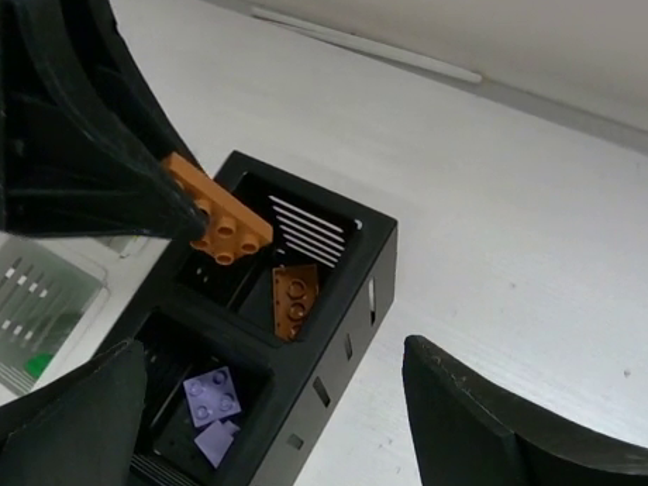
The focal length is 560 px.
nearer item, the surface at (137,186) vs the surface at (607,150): the surface at (137,186)
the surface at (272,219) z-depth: 0.360 m
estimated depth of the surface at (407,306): 0.412 m
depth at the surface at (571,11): 0.414 m
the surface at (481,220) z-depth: 0.436 m
